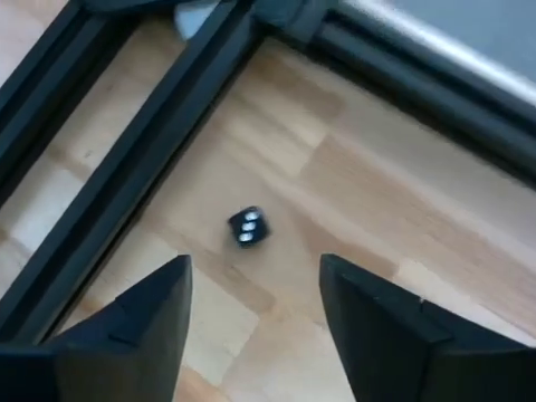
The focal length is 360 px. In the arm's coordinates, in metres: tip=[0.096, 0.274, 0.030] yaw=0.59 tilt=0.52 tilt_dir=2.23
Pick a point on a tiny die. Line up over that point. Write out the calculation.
Tiny die: pixel (249, 227)
Spot straight below the gripper: (253, 267)
Offset right in the image ≈ -0.002 m
Offset up in the image ≈ 0.016 m
Image right, in the arm's axes = (cos(yaw), sin(yaw)) = (cos(0.59), sin(0.59)) = (0.831, 0.556)
Image up, in the arm's axes = (-sin(yaw), cos(yaw)) = (-0.556, 0.831)
Move = offset right · image right + offset up · image up = -0.002 · (0.831, 0.556) + 0.016 · (-0.556, 0.831) = (-0.011, 0.012) m
Target = tip + move = (0.096, 0.274) + (-0.011, 0.012) = (0.085, 0.286) m
Distance to move = √((-0.011)² + 0.012²) = 0.016 m
Already lined up (within 0.02 m)? 0.016 < 0.02, so yes
